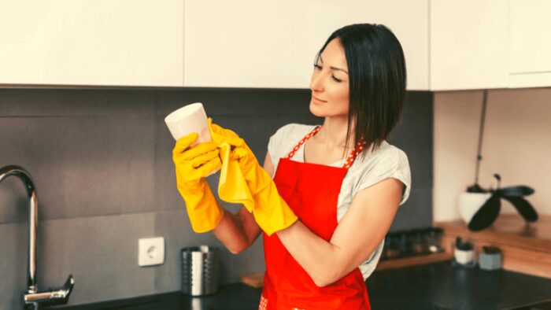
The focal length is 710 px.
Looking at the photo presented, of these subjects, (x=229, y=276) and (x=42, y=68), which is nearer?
(x=42, y=68)

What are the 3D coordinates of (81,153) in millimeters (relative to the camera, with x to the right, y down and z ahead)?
(-522, -3, 1922)

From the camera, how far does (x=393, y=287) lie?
218 centimetres

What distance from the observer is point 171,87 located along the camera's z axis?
5.64ft

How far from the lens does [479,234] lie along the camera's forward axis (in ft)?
8.09

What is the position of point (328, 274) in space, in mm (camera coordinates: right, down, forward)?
(108, 245, 1456)

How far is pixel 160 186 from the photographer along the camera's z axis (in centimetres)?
205

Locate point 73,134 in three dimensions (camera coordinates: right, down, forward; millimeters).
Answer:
(-539, -56, 1906)

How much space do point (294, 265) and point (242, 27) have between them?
0.61 m

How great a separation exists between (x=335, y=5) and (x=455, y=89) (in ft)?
1.57

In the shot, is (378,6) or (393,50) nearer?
(393,50)

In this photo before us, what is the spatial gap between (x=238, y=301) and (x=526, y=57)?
1.05m

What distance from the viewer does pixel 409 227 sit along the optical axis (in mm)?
2582

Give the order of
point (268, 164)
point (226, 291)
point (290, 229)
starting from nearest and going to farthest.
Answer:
point (290, 229) < point (268, 164) < point (226, 291)

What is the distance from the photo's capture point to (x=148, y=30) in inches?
64.9

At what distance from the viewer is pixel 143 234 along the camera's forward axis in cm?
203

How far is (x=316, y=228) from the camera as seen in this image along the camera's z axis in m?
1.59

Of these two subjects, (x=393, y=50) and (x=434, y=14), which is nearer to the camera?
(x=393, y=50)

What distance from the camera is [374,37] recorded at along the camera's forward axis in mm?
1512

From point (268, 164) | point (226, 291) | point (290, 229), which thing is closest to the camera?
point (290, 229)

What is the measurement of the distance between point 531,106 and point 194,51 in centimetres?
140

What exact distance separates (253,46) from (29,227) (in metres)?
0.72

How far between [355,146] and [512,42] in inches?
28.0
